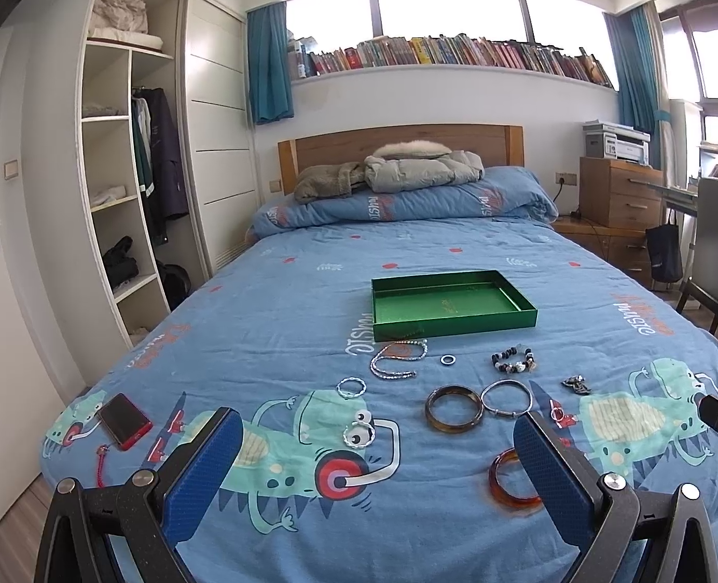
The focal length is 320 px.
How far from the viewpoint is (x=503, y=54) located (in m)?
1.522

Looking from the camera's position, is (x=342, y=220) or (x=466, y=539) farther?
(x=342, y=220)

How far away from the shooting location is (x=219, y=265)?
5.481 ft

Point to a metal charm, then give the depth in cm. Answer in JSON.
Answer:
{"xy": [577, 385], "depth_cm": 36.1}

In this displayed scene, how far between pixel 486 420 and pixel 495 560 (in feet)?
0.601

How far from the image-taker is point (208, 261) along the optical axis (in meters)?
1.592

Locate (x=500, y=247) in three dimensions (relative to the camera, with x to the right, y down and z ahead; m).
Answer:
(0.485, -0.158, 1.018)

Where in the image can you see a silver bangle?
(507,399)

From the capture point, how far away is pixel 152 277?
123.4 centimetres

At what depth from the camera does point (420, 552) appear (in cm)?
21.8

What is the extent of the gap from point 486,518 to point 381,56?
7.520 ft

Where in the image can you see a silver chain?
(376, 360)

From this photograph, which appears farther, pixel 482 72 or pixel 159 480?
pixel 482 72

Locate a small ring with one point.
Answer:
(448,360)

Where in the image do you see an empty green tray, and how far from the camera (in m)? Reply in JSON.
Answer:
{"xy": [520, 315], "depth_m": 0.515}

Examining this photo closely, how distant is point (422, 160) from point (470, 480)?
1528 mm

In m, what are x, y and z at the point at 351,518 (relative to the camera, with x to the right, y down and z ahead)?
(-0.010, 0.226, 0.262)

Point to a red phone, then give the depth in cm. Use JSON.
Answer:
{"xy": [125, 421], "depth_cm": 41.6}

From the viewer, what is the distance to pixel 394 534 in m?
0.240

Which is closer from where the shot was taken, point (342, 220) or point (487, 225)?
point (487, 225)

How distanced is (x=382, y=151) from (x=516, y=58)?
120.9 cm

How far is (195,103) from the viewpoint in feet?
4.420

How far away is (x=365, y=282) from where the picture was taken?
2.629ft
